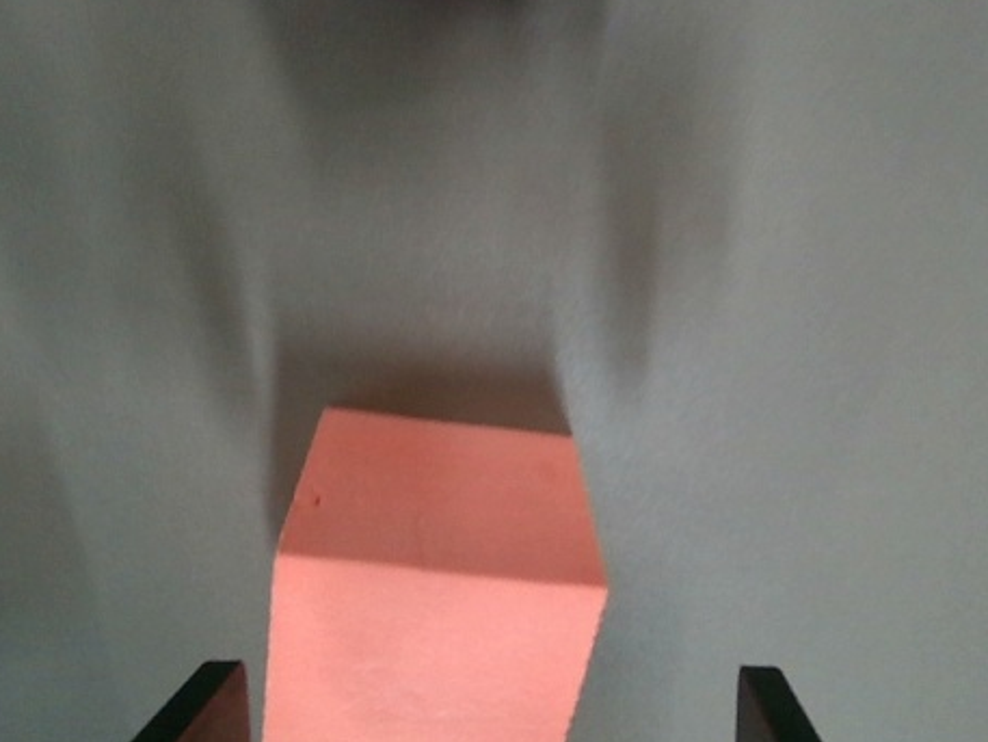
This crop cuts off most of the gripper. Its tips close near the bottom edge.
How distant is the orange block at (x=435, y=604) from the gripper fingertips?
around 0.028 metres
